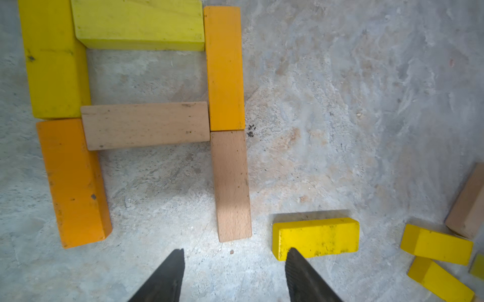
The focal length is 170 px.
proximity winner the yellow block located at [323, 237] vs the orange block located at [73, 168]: The orange block.
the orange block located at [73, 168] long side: 86 mm.
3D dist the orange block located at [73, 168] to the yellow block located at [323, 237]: 218 mm.
